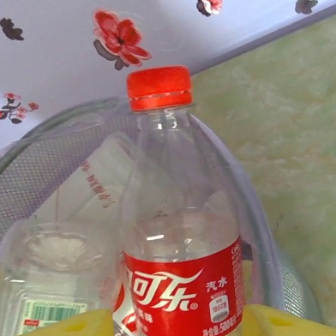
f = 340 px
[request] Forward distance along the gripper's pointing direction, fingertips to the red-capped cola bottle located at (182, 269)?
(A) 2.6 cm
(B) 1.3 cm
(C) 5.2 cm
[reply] (C)
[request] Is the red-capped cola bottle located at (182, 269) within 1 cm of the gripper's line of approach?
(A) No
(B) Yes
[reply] (A)
